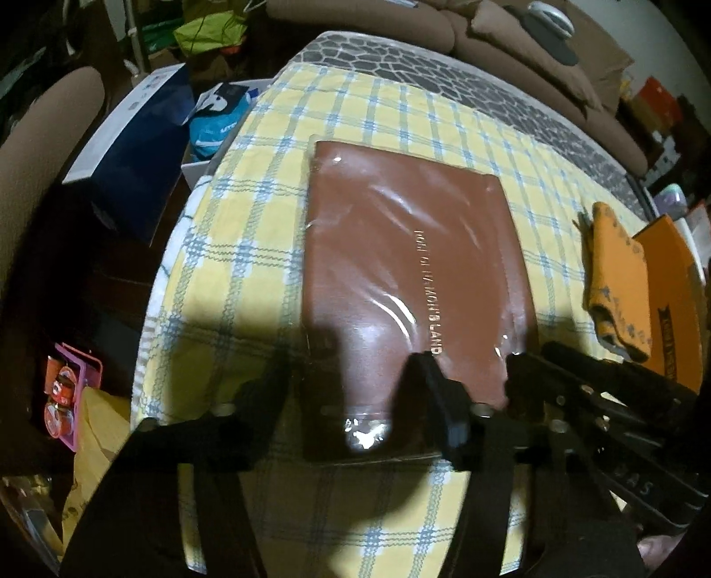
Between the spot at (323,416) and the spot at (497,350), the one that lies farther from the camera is the spot at (497,350).
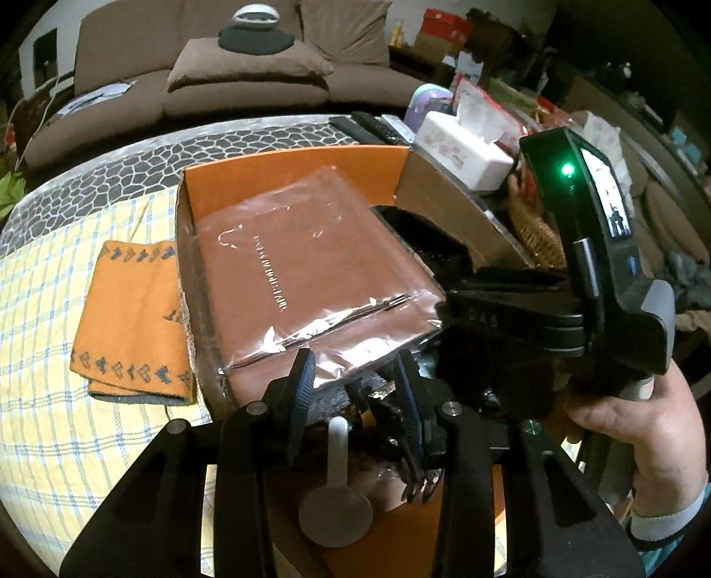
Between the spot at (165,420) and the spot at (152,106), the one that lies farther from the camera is the spot at (152,106).
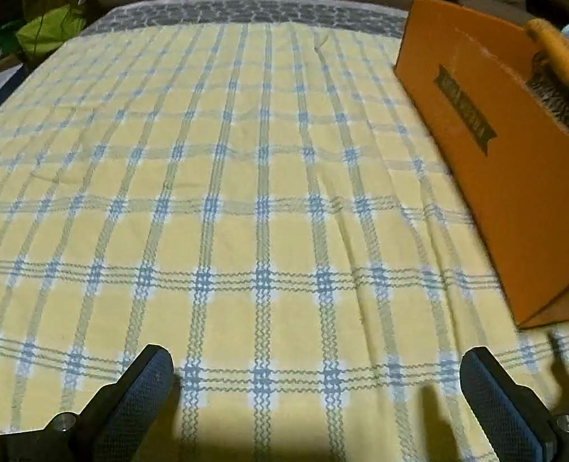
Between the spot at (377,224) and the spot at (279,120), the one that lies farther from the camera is the spot at (279,120).
